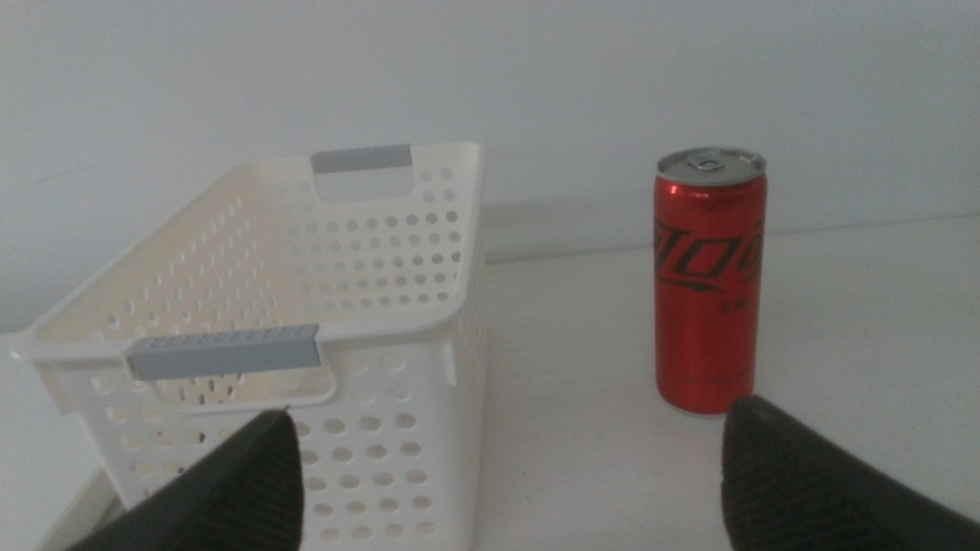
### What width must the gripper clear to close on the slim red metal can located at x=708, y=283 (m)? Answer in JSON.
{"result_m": 0.053}

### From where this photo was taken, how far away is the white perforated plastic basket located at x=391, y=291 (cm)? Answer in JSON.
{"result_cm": 53.5}

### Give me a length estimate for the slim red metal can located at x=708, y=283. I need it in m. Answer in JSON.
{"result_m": 0.149}

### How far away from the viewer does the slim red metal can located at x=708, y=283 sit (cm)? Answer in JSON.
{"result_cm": 35.2}

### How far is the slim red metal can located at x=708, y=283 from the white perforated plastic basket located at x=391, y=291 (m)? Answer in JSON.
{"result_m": 0.263}

